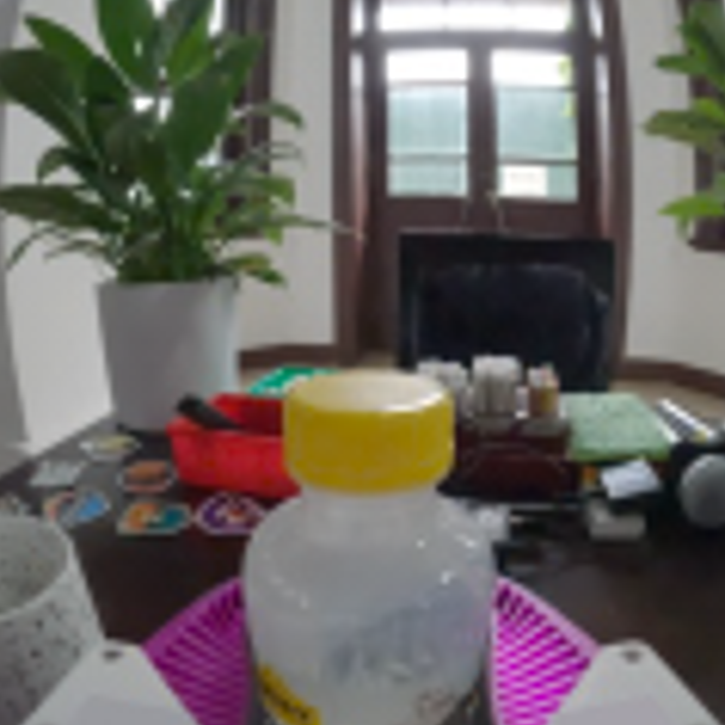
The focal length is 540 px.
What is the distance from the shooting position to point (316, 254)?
3.443 meters

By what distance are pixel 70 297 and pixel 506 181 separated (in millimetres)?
2910

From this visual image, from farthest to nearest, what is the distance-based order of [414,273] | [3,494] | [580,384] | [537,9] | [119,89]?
[537,9] > [414,273] > [580,384] > [119,89] > [3,494]

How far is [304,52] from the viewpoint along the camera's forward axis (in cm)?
307.0

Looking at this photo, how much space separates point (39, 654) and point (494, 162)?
143.03 inches

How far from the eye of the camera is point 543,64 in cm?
306.0

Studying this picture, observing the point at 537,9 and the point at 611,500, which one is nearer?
the point at 611,500

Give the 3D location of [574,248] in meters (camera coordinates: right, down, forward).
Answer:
(0.413, -0.222, 0.977)

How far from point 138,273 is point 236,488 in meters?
0.255

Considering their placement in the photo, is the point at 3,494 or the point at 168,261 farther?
the point at 168,261

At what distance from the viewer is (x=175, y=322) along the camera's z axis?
1.673 ft

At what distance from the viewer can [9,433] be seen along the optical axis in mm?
1118

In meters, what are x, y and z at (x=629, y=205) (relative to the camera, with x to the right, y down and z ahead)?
(1.603, -0.940, 2.851)

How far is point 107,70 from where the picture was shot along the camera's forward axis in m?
0.447

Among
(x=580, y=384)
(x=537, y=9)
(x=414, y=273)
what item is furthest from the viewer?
(x=537, y=9)

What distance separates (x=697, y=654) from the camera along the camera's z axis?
211 millimetres

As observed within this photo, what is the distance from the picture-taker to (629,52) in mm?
2577

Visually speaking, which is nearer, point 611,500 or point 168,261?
point 611,500

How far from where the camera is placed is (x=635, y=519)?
33.6 cm

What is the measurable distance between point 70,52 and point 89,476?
1.582ft

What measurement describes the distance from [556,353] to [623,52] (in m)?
2.823

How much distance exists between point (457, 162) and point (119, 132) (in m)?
3.359

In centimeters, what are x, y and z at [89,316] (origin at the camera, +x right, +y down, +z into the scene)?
(-73.6, -12.4, 131.4)
